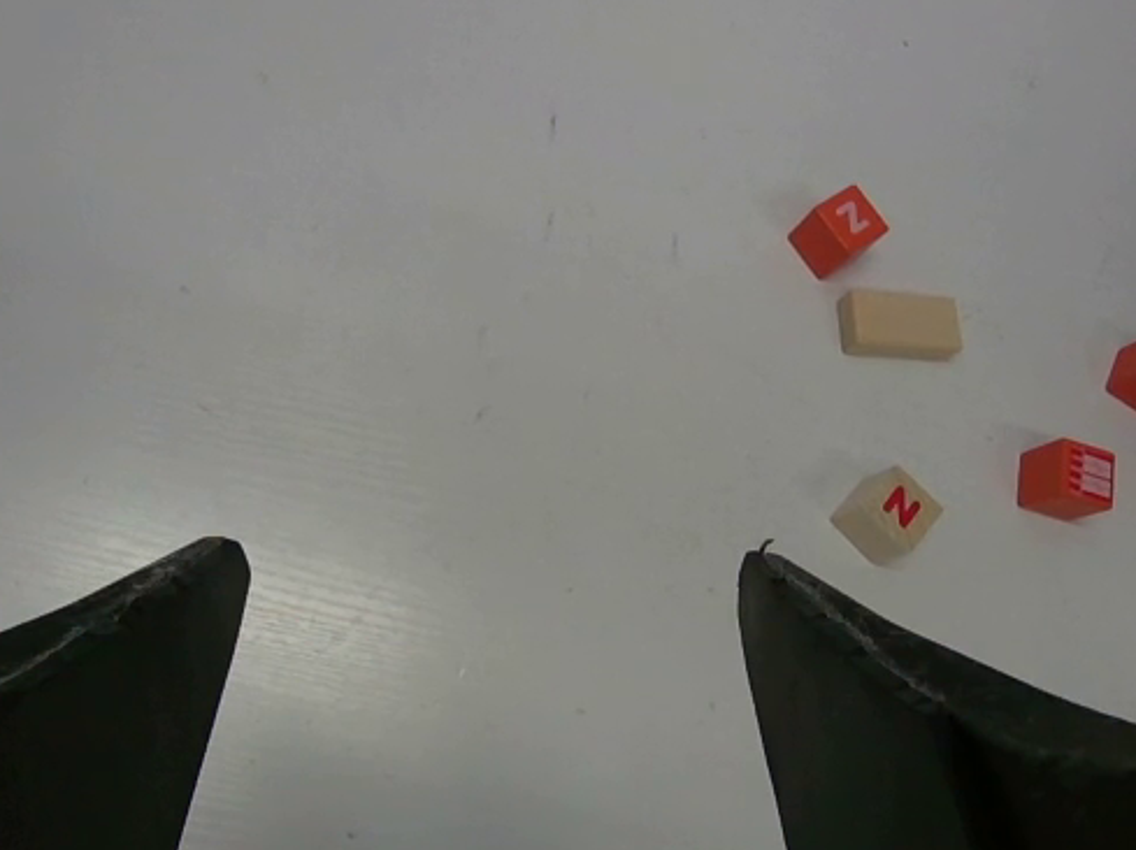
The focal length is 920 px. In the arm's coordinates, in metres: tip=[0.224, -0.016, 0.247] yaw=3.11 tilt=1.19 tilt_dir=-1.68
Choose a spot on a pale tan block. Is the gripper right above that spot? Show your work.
Pale tan block: at (890, 326)
Spot straight below the gripper: (385, 673)
Offset right in the image ~ 0.236 m
Offset up in the image ~ 0.172 m
Image right, in the arm's axes = (cos(yaw), sin(yaw)) = (cos(3.11), sin(3.11)) = (-1.000, 0.032)
Image up, in the arm's axes = (-sin(yaw), cos(yaw)) = (-0.032, -1.000)
Move = offset right * image right + offset up * image up = 0.236 * (-1.000, 0.032) + 0.172 * (-0.032, -1.000) = (-0.242, -0.164) m
Goal = tip + move = (0.224, -0.016) + (-0.242, -0.164) = (-0.018, -0.180) m
Length of the move = sqrt((-0.242)**2 + (-0.164)**2) = 0.292 m
Lined up (within 0.02 m)? 0.292 >= 0.02, so no
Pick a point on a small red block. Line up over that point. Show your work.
Small red block: at (844, 224)
Spot straight below the gripper: (385, 673)
Offset right in the image ~ 0.204 m
Offset up in the image ~ 0.215 m
Image right, in the arm's axes = (cos(yaw), sin(yaw)) = (cos(3.11), sin(3.11)) = (-1.000, 0.032)
Image up, in the arm's axes = (-sin(yaw), cos(yaw)) = (-0.032, -1.000)
Move = offset right * image right + offset up * image up = 0.204 * (-1.000, 0.032) + 0.215 * (-0.032, -1.000) = (-0.211, -0.208) m
Goal = tip + move = (0.224, -0.016) + (-0.211, -0.208) = (0.013, -0.224) m
Length of the move = sqrt((-0.211)**2 + (-0.208)**2) = 0.296 m
Lined up to begin with (within 0.02 m)? 0.296 >= 0.02, so no
